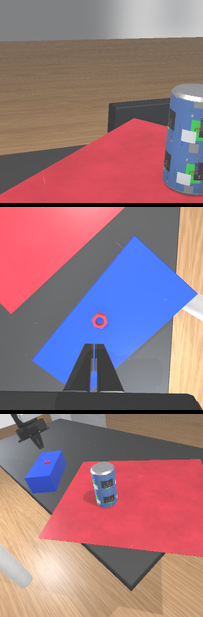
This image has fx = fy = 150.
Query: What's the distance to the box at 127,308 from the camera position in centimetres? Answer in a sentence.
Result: Its depth is about 17.4 cm.
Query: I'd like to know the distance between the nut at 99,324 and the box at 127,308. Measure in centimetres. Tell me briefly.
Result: 3.8 cm or so.
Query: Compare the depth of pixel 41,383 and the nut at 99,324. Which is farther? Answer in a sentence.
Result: Pixel 41,383 is the more distant one.
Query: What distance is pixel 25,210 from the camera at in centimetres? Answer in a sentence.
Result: It's 21.0 cm away.
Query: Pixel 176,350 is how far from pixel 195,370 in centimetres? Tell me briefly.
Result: Best guess: 19.3 cm.
